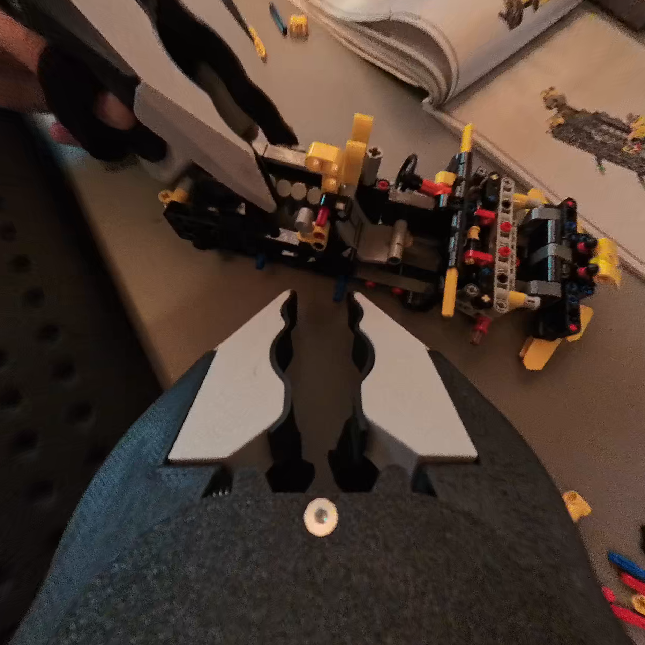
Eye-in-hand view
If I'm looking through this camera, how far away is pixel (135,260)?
Approximately 6.7 inches
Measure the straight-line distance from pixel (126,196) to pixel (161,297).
Approximately 3.0 inches
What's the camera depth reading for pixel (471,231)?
Approximately 5.6 inches
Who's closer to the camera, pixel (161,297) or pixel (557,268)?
Pixel (557,268)
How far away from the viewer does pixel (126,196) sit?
Approximately 7.2 inches
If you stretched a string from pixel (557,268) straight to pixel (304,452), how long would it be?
Approximately 6.3 inches
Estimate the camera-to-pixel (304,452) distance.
Approximately 5.7 inches
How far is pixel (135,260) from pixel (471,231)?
Approximately 7.5 inches
